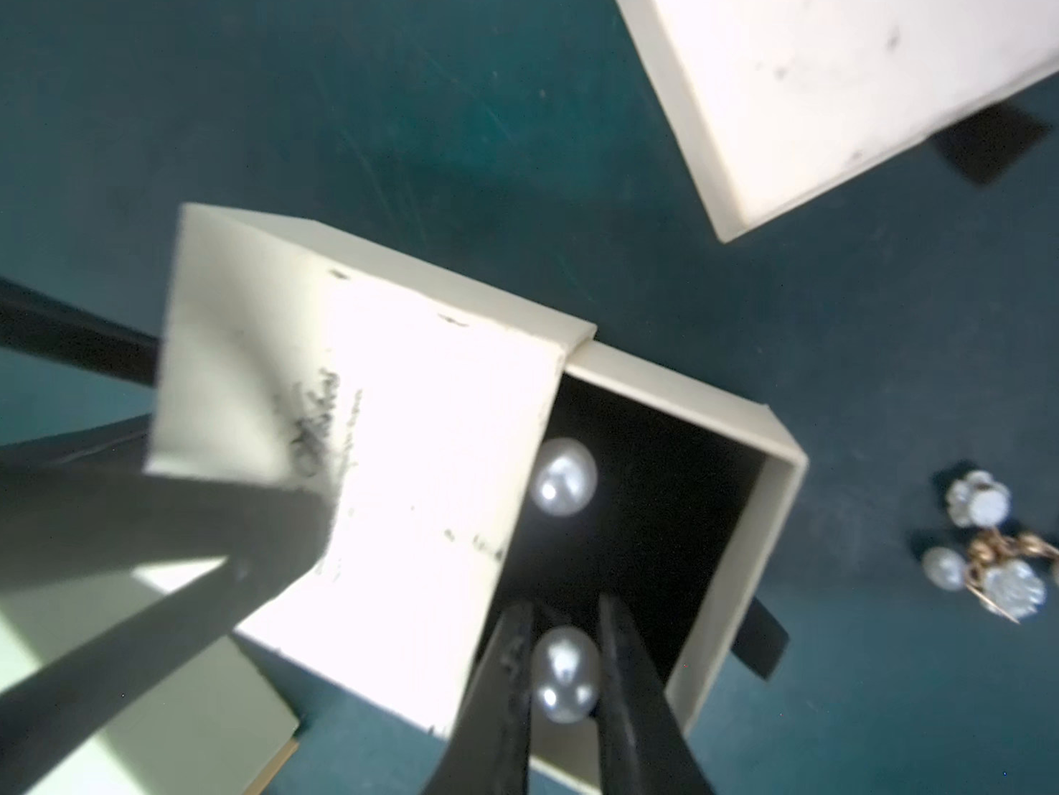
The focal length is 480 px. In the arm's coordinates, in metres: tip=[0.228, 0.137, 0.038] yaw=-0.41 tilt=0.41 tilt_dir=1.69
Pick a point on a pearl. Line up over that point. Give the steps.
Pearl: pixel (564, 479)
Going straight down, the gripper lands at: (573, 552)
Offset right in the image ~ 0.002 m
Offset up in the image ~ 0.029 m
Image right, in the arm's axes = (cos(yaw), sin(yaw)) = (cos(-0.41), sin(-0.41)) = (0.917, -0.399)
Image up, in the arm's axes = (-sin(yaw), cos(yaw)) = (0.399, 0.917)
Move = offset right * image right + offset up * image up = 0.002 * (0.917, -0.399) + 0.029 * (0.399, 0.917) = (0.013, 0.026) m
New position = tip + move = (0.228, 0.137) + (0.013, 0.026) = (0.241, 0.163) m
Distance to move = sqrt(0.013**2 + 0.026**2) = 0.029 m
Already lined up (within 0.02 m)? 0.029 >= 0.02, so no
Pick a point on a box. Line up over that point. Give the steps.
Box: pixel (358, 377)
Going straight down, the gripper lands at: (573, 552)
Offset right in the image ~ -0.035 m
Offset up in the image ~ 0.047 m
Image right, in the arm's axes = (cos(yaw), sin(yaw)) = (cos(-0.41), sin(-0.41)) = (0.917, -0.399)
Image up, in the arm's axes = (-sin(yaw), cos(yaw)) = (0.399, 0.917)
Move = offset right * image right + offset up * image up = -0.035 * (0.917, -0.399) + 0.047 * (0.399, 0.917) = (-0.013, 0.057) m
New position = tip + move = (0.228, 0.137) + (-0.013, 0.057) = (0.215, 0.194) m
Distance to move = sqrt((-0.013)**2 + 0.057**2) = 0.058 m
Already lined up (within 0.02 m)? 0.058 >= 0.02, so no
